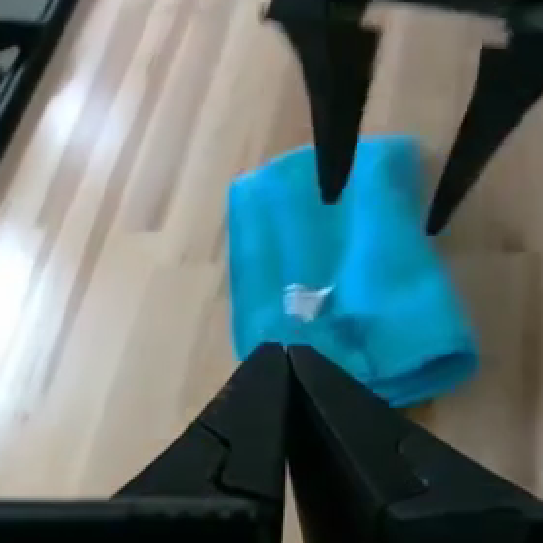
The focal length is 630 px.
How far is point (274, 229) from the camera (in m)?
0.350
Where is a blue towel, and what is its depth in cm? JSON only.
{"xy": [346, 250], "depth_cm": 32.4}
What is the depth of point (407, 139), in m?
0.356
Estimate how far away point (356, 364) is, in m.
0.292
